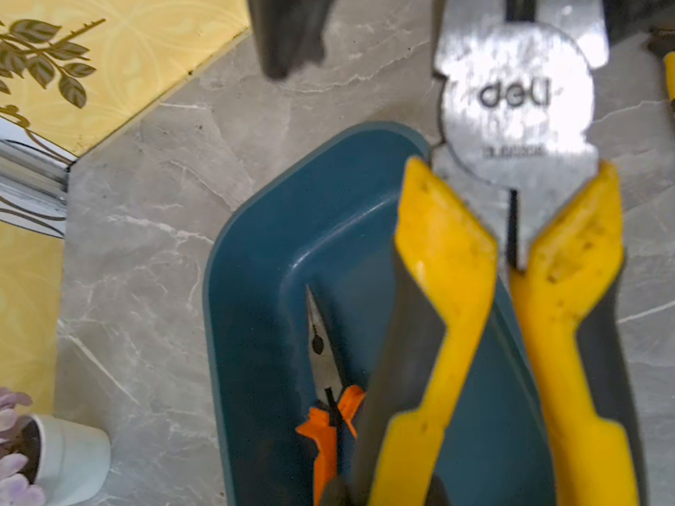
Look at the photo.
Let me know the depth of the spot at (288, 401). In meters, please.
Approximately 0.304 meters.
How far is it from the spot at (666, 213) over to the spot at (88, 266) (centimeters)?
Approximately 50.5 centimeters.
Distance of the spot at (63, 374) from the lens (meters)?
Approximately 0.467 meters.
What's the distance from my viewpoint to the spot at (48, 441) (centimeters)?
Approximately 35.4 centimeters.
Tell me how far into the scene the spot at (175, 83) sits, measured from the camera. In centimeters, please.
Approximately 55.3 centimeters.
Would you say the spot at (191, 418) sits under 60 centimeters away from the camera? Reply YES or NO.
YES.
